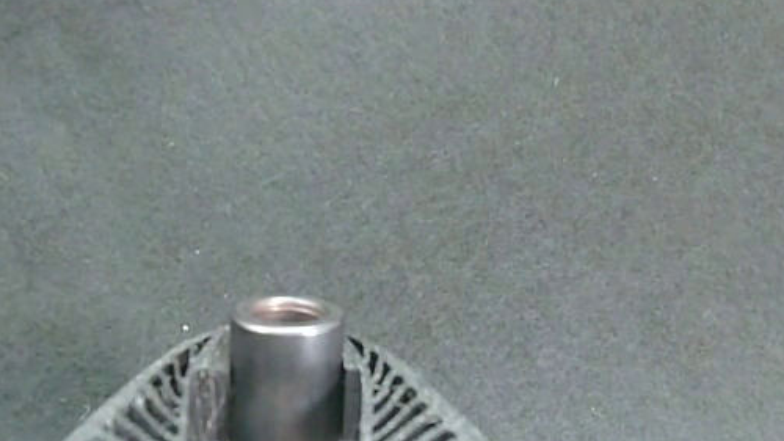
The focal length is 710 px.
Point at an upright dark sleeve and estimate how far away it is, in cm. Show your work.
Location: (284, 435)
Edge pixels: (229, 416), (341, 416)
Apparent span = 341 - 229 = 112 px
Physical span: about 1.9 cm
Distance = focal length * physical span / apparent span = 710 * 1.9 / 112 = 12.0 cm
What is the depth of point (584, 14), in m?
0.243
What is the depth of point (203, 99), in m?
0.201
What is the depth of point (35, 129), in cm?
18.8
